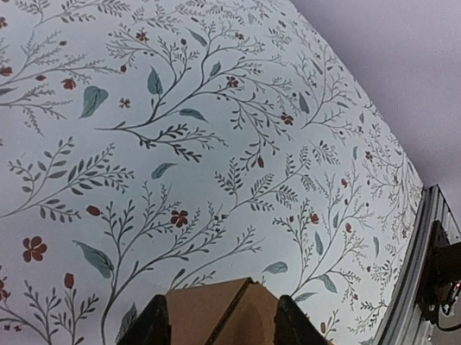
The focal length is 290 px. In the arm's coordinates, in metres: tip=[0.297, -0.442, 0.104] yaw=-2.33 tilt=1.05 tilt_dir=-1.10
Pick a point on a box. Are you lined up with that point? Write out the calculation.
Box: at (221, 323)
Spot straight below the gripper: (142, 307)
Offset right in the image ≈ 0.005 m
Offset up in the image ≈ -0.005 m
Image right, in the arm's axes = (cos(yaw), sin(yaw)) = (cos(-2.33), sin(-2.33)) = (-0.688, -0.725)
Image up, in the arm's axes = (-sin(yaw), cos(yaw)) = (0.725, -0.688)
Move = offset right × image right + offset up × image up = 0.005 × (-0.688, -0.725) + (-0.005) × (0.725, -0.688) = (-0.007, 0.000) m
New position = tip + move = (0.297, -0.442) + (-0.007, 0.000) = (0.290, -0.442) m
Length of the move = √((-0.007)² + 0.000²) = 0.007 m
Lined up (within 0.02 m)? 0.007 < 0.02, so yes
